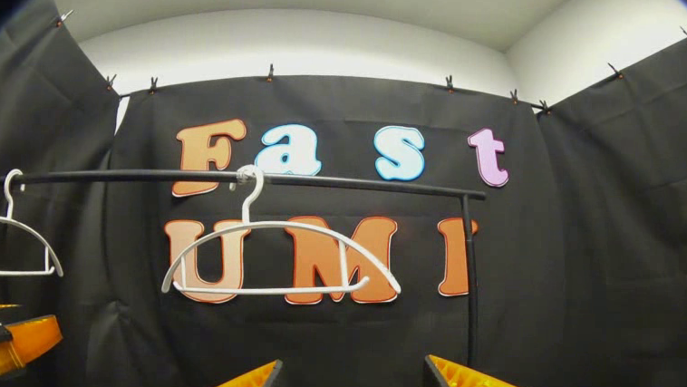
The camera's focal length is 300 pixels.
[request] please estimate depth for the surface at <482, 48>
Use mm. Number only.
[reply] 2087
[request] Give the 3D distance separating the surface at <175, 47> and the surface at <482, 48>. Use mm. Number only.
[reply] 2384
[request] Am I right that the surface at <175, 47> is closer to the camera than the surface at <481, 292>, or not?
[reply] No.
[request] Depth to the surface at <483, 127>, please. Use mm. Number only.
[reply] 1230
[request] Would you say the surface at <388, 136> is behind the surface at <333, 306>, depth-wise, from the camera's view?
[reply] Yes.
[request] Please report the distance between the lens and the surface at <268, 269>. Use mm. Number only.
[reply] 976
